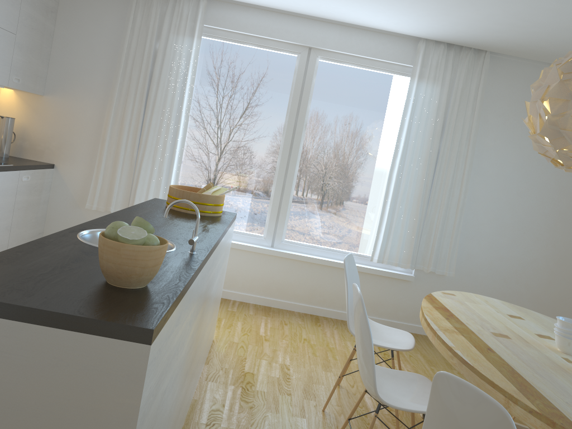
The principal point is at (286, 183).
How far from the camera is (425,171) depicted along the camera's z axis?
4.52 m

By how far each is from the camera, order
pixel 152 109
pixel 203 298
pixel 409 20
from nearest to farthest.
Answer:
pixel 203 298 → pixel 409 20 → pixel 152 109

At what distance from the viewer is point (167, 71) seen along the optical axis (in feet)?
14.7

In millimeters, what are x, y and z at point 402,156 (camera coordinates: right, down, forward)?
(1070, -250, 4541)

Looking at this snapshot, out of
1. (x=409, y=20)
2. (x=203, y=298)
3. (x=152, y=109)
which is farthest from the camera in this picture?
(x=152, y=109)

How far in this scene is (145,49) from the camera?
4.45 meters

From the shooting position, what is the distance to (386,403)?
2073 mm

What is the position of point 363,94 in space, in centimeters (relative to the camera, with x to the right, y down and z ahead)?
(73, -84, 467)

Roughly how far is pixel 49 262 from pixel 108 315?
462 mm

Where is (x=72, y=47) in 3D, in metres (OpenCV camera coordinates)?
(-1.95, -1.24, 4.51)

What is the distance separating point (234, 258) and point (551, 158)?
9.84ft

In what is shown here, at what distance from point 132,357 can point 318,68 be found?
12.6ft

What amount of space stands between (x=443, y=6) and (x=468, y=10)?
0.59ft

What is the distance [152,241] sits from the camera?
1.49 m

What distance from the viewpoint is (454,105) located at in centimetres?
454

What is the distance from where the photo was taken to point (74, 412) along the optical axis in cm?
121

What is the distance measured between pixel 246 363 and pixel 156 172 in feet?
6.45

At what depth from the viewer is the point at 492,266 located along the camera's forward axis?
4689mm

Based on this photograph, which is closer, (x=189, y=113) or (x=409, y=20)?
(x=409, y=20)

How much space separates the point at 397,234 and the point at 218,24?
253cm

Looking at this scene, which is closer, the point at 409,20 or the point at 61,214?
the point at 409,20

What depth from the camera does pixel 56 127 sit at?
14.9 ft
